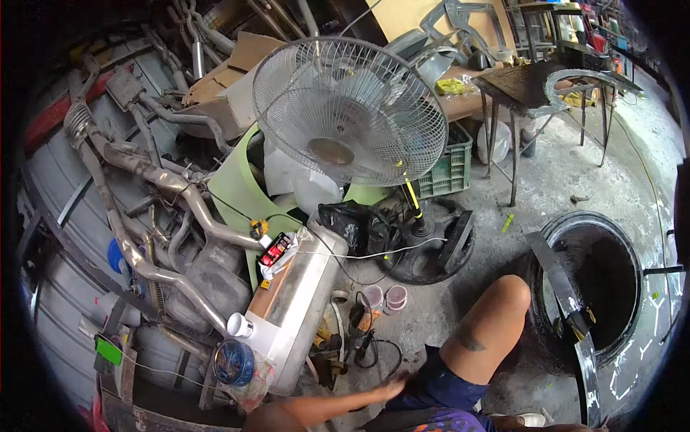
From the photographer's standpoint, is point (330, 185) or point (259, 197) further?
point (330, 185)

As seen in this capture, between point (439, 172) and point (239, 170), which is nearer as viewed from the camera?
point (239, 170)

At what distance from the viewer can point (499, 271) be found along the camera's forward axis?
0.77 meters

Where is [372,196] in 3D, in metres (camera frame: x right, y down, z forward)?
(0.100, -0.104, 1.261)

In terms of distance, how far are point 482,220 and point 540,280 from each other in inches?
20.21

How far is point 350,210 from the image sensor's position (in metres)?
1.04

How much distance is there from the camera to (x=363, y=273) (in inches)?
42.17

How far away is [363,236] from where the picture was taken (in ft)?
3.47

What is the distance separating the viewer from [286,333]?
2.264 feet

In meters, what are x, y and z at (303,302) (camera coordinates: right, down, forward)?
(-0.202, 0.336, 0.792)

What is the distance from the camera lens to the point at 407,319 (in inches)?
32.91

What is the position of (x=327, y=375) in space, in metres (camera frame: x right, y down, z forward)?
(-0.111, 0.641, 0.710)

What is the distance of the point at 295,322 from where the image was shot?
73.2 centimetres

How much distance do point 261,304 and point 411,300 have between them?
24.72 inches

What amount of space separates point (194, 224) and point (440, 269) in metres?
1.70

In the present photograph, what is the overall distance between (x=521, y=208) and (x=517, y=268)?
1.253 feet

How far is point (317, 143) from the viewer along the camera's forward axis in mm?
483

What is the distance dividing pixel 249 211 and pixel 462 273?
0.98 meters

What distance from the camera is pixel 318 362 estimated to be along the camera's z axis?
752mm

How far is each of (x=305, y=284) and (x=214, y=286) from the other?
0.54 m

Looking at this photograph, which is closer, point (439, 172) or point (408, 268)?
point (408, 268)
